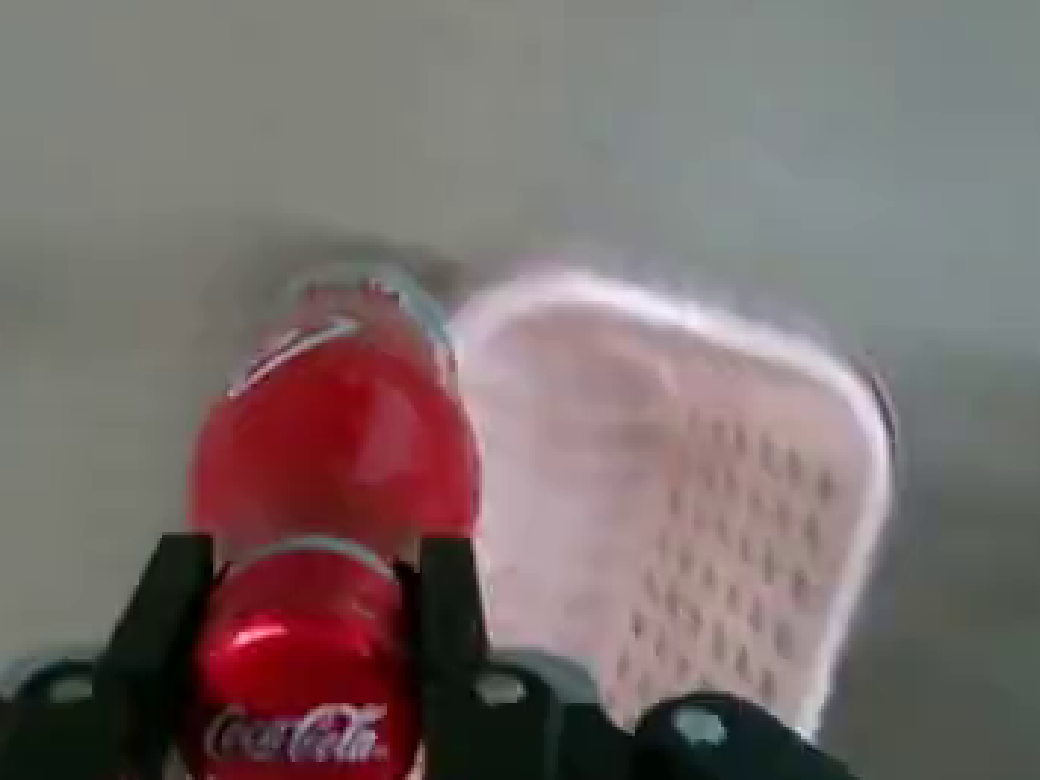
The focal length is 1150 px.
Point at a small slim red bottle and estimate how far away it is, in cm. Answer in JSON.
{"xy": [332, 459], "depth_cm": 16.6}
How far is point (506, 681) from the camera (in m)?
0.109
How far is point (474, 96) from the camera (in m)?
0.580
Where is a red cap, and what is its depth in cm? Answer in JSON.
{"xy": [305, 725], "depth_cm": 11.8}
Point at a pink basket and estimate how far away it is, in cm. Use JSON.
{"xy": [686, 465], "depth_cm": 60.0}
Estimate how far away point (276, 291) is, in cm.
57.4
